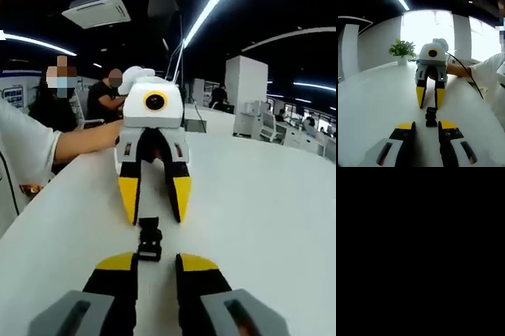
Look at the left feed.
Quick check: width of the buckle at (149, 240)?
22 mm.

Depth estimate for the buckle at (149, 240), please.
153 mm.

